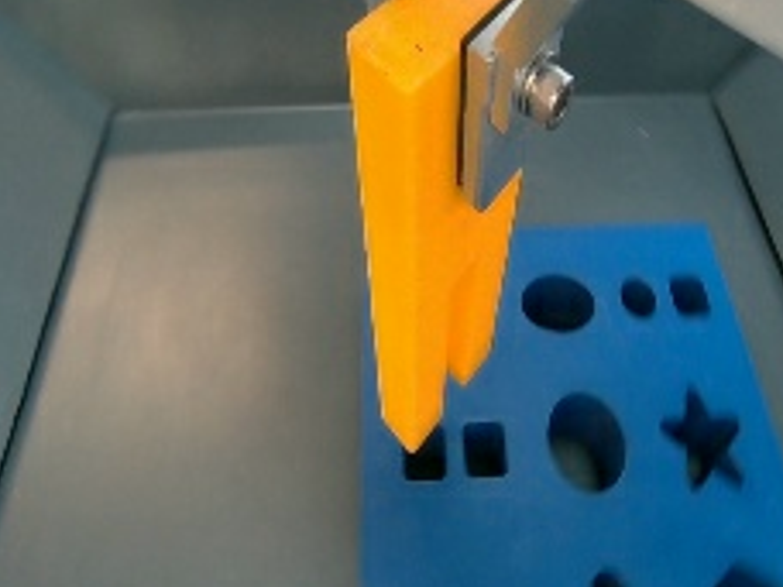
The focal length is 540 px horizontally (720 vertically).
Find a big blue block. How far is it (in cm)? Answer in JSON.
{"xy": [609, 502], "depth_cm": 27.8}
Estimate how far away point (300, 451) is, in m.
0.337
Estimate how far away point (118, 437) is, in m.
0.337
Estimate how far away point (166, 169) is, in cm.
43.7
